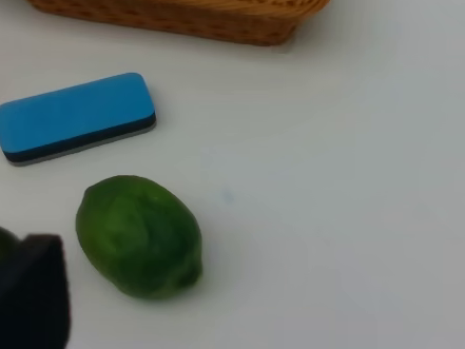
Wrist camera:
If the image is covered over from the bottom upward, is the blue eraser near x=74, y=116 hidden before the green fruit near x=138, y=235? no
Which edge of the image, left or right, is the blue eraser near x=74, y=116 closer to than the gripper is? left
